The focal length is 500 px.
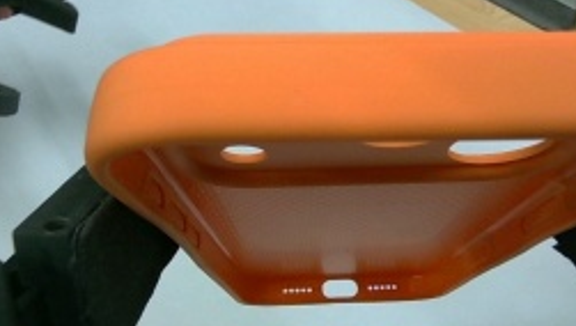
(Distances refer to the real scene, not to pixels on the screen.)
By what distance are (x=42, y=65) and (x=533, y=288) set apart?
466 millimetres

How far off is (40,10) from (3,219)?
16.0 cm

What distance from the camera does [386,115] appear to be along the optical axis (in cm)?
4.7

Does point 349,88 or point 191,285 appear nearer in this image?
point 349,88

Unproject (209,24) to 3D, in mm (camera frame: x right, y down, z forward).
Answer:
(-81, -146, 520)

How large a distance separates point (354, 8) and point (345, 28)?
3.8cm

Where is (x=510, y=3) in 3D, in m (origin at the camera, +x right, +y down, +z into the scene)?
(0.728, -0.520, 1.546)

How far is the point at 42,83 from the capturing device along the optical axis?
47.1cm

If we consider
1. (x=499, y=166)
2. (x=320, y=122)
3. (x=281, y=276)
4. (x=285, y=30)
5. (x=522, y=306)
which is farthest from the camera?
(x=285, y=30)

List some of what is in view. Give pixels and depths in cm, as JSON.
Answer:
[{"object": "case", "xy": [402, 92], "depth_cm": 4.8}]

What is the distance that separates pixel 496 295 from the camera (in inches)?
12.43

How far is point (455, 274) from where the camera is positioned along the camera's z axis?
0.516 feet

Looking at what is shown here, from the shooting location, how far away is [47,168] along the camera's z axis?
405 millimetres

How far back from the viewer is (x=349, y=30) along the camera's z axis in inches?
19.69

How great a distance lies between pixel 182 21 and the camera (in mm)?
526

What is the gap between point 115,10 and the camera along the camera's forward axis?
21.44 inches

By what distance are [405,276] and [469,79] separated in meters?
0.140

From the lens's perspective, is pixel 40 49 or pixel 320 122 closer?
pixel 320 122
